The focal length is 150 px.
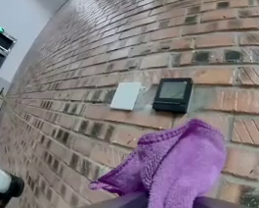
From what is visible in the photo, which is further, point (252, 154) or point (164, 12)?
point (164, 12)

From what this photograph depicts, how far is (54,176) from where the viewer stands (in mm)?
556

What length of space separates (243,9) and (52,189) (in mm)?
935

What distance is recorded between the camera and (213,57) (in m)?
0.325

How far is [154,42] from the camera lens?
0.499 m

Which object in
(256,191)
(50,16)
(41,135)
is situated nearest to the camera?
(256,191)

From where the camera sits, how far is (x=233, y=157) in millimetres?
208

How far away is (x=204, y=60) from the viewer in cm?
33.7

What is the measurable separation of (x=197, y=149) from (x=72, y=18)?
2.138 metres

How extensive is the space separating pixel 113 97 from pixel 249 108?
38.1cm

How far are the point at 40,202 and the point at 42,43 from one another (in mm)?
2735

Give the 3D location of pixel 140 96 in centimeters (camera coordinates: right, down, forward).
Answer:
(3.0, -2.1, 42.3)

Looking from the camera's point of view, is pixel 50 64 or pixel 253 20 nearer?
pixel 253 20

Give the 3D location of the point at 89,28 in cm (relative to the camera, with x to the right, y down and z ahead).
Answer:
(-30.0, -53.2, 103.3)

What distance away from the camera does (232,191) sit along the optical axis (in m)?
0.184

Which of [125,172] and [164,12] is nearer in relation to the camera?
[125,172]

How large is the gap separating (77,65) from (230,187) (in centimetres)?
87.4

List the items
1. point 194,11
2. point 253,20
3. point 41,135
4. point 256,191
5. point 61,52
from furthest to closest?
point 61,52, point 41,135, point 194,11, point 253,20, point 256,191

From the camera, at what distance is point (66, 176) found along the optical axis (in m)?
0.498

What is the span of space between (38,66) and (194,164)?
205.6 centimetres

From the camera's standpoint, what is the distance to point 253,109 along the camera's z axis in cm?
21.7

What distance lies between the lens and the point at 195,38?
1.276ft

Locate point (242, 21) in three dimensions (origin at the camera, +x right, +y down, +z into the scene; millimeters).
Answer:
(300, -242, 311)
